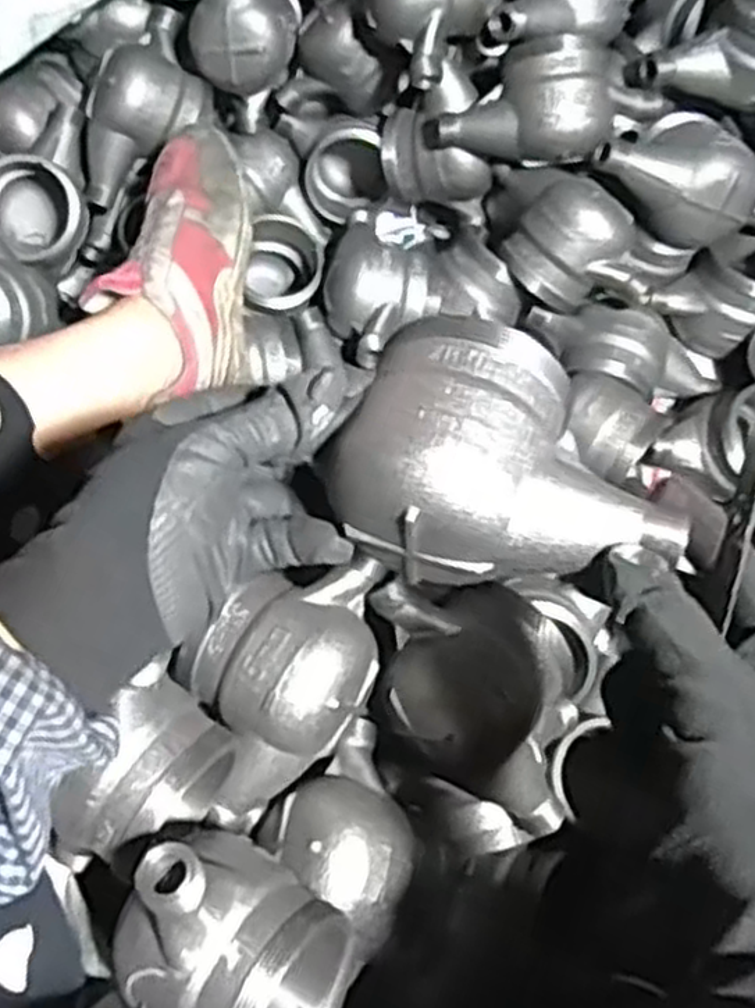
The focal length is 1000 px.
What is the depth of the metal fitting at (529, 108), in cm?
77.2
